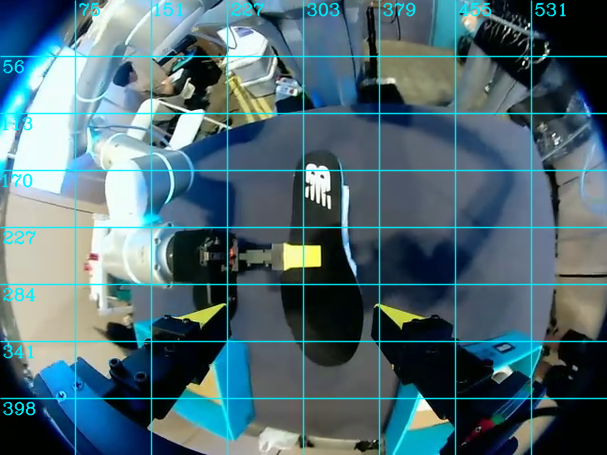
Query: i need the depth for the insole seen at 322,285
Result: 20.8 centimetres
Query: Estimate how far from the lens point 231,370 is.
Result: 38.0 centimetres
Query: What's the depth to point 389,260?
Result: 40.0 centimetres
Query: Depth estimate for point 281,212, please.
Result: 48.1 centimetres
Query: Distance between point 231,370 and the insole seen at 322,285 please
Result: 37.9 centimetres
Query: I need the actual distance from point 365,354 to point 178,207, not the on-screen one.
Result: 70.8 centimetres
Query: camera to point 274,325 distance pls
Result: 45.0 centimetres
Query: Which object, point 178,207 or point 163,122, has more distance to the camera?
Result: point 163,122
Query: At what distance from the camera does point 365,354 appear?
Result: 38.3 centimetres
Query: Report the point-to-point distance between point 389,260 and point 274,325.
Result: 30.9 centimetres
